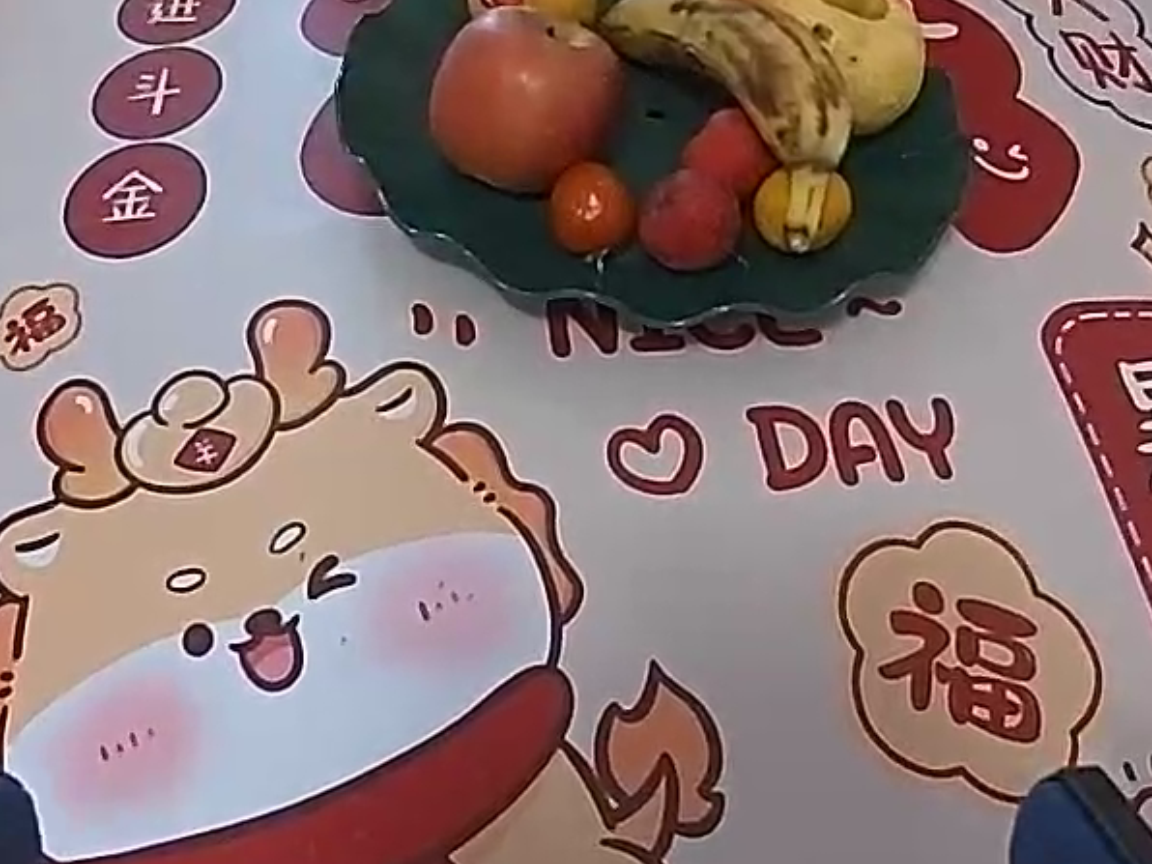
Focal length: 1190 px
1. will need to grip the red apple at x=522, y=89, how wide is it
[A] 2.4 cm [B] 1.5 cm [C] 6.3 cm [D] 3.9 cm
[C]
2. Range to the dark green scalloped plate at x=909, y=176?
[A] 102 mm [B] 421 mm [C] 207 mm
[B]
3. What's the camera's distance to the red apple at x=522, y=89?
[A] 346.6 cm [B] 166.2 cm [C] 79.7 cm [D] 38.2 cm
[D]
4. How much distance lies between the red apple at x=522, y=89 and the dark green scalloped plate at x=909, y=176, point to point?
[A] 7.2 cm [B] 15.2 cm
[B]
